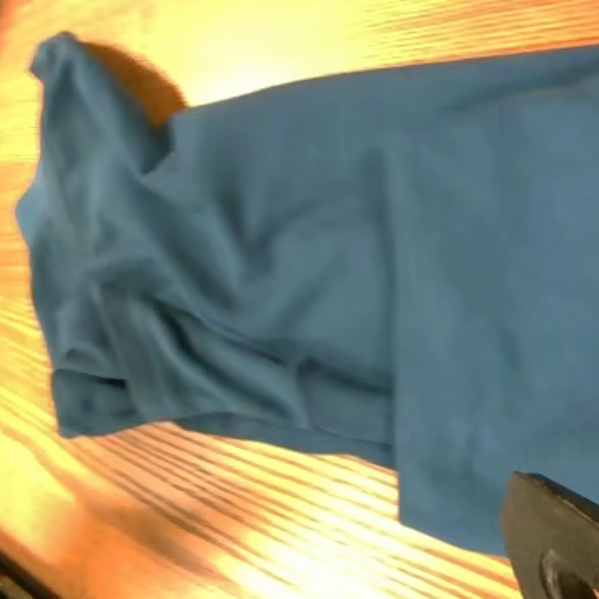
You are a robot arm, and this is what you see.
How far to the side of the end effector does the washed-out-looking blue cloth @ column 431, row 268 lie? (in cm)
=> right: 8.1
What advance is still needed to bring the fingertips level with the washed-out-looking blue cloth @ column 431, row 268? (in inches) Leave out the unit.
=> 6.3
